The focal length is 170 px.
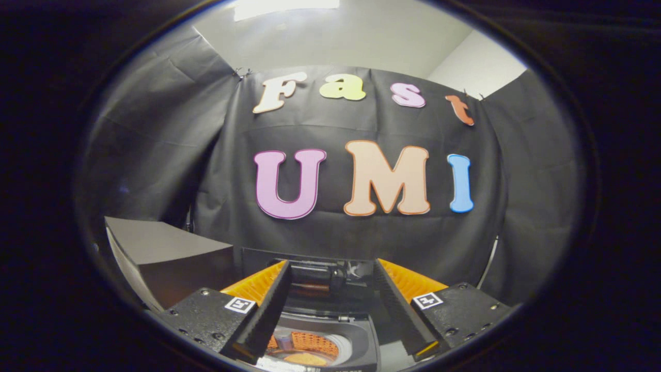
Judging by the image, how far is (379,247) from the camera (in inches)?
22.69

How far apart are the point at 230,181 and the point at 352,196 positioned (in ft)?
1.775

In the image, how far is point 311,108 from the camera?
674 mm

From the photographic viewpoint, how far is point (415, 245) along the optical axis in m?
0.573

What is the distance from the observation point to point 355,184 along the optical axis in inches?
22.92

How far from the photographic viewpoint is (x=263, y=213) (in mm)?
632

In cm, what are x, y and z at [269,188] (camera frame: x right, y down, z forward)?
(-25.6, -2.1, 62.9)

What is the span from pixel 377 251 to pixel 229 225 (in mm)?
630

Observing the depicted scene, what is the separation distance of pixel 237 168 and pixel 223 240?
38.3cm

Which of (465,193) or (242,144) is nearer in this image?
(465,193)

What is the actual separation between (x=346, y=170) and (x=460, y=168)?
0.532 m

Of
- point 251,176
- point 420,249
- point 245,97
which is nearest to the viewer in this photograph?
point 420,249

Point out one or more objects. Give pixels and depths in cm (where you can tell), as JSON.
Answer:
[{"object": "black cloth wall", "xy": [361, 237], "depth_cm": 58.1}, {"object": "small dark washing machine", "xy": [356, 333]}, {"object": "grey box", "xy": [170, 256]}]

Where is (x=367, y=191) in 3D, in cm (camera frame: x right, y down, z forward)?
(11.5, -0.7, 57.6)

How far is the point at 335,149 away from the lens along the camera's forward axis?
613mm

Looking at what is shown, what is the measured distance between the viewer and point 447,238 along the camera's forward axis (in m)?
0.572

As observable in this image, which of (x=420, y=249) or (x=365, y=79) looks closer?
(x=420, y=249)

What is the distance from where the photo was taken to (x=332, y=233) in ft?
1.935
